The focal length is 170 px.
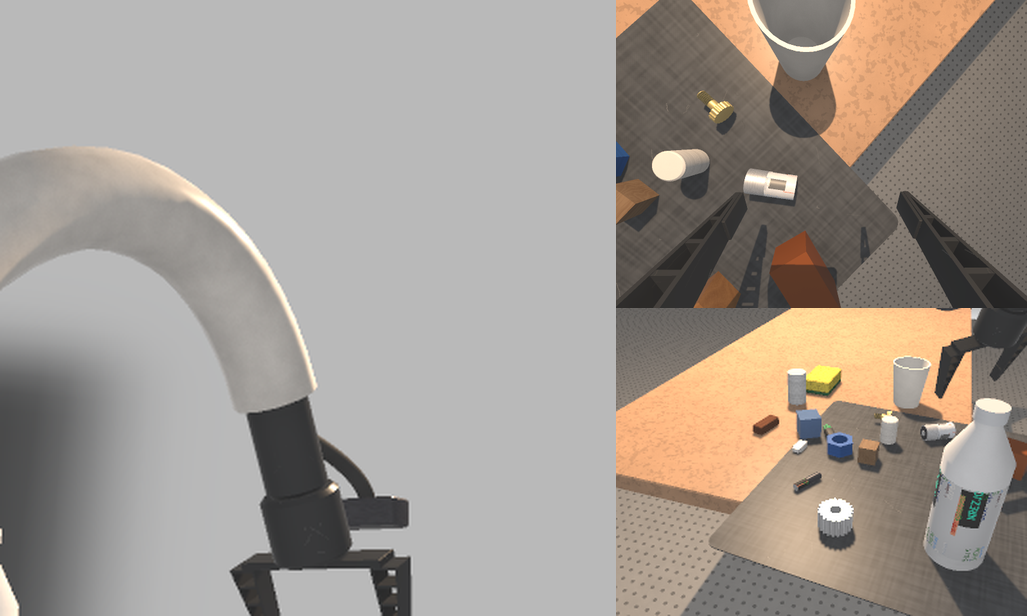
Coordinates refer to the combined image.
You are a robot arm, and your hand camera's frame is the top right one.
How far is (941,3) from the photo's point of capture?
20.3cm

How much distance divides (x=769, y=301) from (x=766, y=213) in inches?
4.22

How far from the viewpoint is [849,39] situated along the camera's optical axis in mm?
193

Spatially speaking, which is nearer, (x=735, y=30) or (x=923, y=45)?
(x=735, y=30)

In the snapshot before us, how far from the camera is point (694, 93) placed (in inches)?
6.95

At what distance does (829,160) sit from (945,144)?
1.174m

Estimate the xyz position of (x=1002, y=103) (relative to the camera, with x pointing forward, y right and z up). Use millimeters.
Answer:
(1101, 1181, 324)

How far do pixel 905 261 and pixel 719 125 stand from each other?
1338mm

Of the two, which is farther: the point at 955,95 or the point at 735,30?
the point at 955,95

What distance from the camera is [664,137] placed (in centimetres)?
17.6

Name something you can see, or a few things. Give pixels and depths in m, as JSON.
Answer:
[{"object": "cylinder", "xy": [680, 164], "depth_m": 0.142}, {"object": "cup", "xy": [803, 31], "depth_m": 0.176}, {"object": "battery", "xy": [770, 184], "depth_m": 0.166}, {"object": "bolt", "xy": [717, 109], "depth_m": 0.158}, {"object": "block", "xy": [804, 275], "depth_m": 0.162}]

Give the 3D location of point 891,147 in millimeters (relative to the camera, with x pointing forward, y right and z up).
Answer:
(1033, 430, 41)

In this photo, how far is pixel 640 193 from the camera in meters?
0.164

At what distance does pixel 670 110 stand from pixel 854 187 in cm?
21.5

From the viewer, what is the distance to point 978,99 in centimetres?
107.8

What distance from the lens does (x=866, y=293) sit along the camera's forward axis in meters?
1.078

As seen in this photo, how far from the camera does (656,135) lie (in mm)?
175
